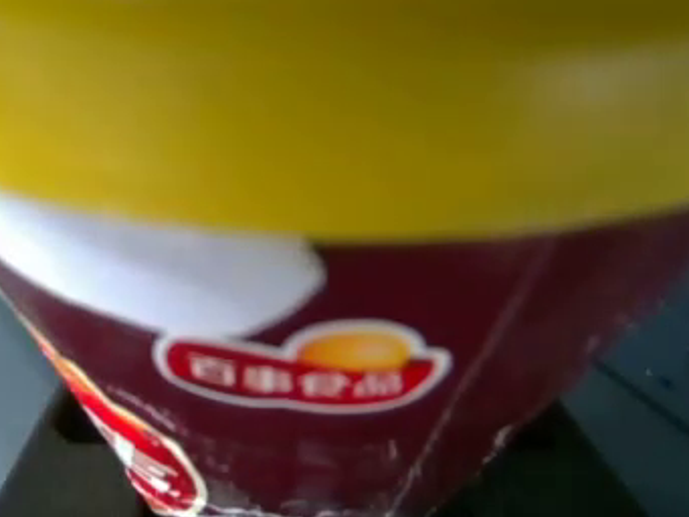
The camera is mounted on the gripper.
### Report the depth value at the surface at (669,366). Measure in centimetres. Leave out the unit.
24.4

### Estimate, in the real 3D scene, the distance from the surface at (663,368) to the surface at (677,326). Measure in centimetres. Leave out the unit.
2.3

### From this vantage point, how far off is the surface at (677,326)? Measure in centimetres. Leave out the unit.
23.0

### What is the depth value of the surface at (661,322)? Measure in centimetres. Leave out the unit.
23.3

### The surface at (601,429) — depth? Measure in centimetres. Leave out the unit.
25.6

